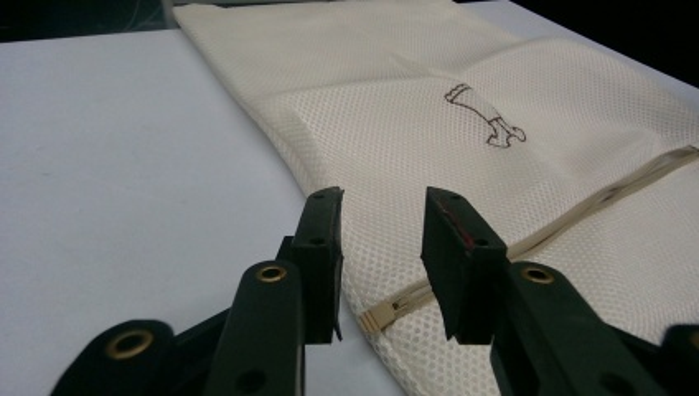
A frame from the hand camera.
I'd like the distance from the camera to the spot at column 511, row 98.
A) 13.8 inches
B) 27.3 inches
C) 54.1 inches
=> A
Work out how far the spot at column 363, row 279 is from the camera's viewpoint.
A) 7.2 inches
B) 4.3 inches
=> A
Find the real distance, not the image one, between the spot at column 427, row 256 and the spot at column 144, row 317.
A) 7.7 inches
B) 3.7 inches
C) 5.3 inches
=> C
What's the camera's distance to the spot at column 167, row 251?
A) 3.7 inches
B) 7.3 inches
C) 5.2 inches
D) 2.6 inches
=> B
Tell me which of the spot at column 144, row 317 and the spot at column 645, row 81 sits nearer to the lens.
A) the spot at column 645, row 81
B) the spot at column 144, row 317
=> B
